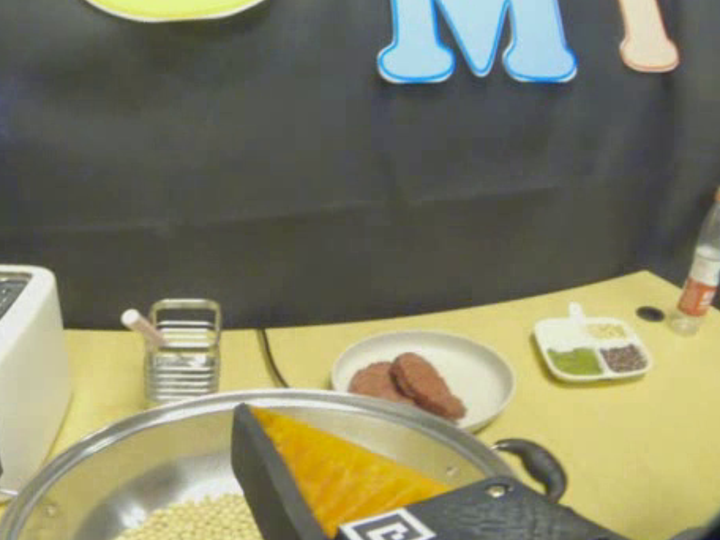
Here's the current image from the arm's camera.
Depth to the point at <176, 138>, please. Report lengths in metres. About 0.600 m
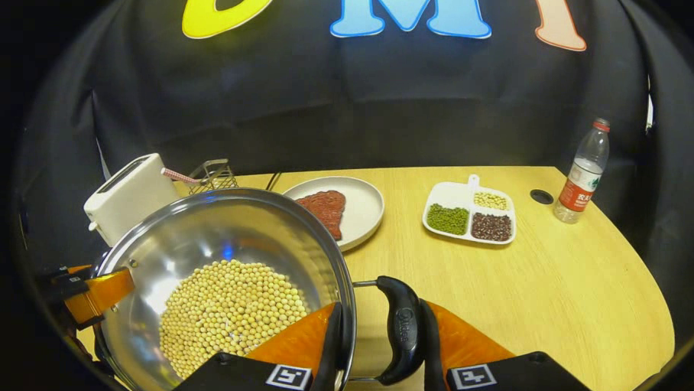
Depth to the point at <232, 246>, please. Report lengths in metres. About 0.240 m
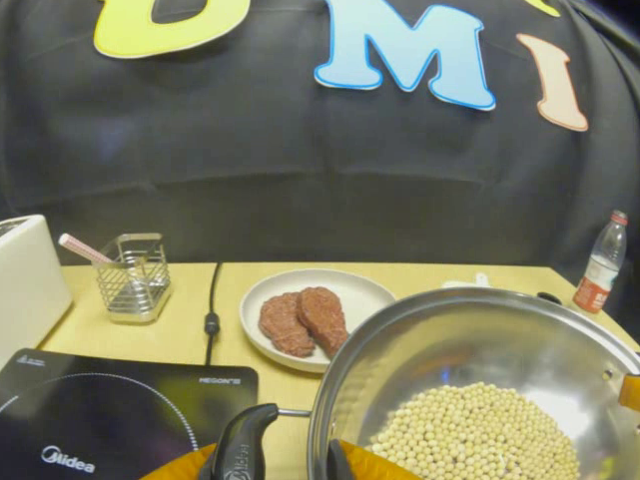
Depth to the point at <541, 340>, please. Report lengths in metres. About 0.226 m
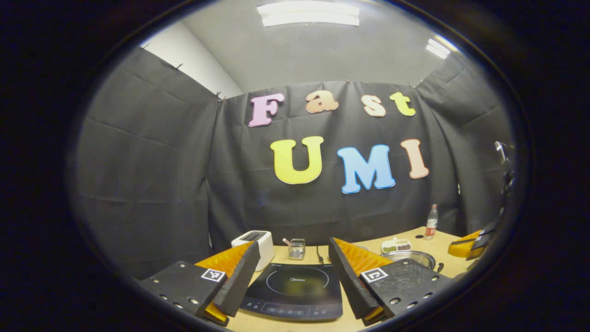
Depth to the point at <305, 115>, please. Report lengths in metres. About 1.059 m
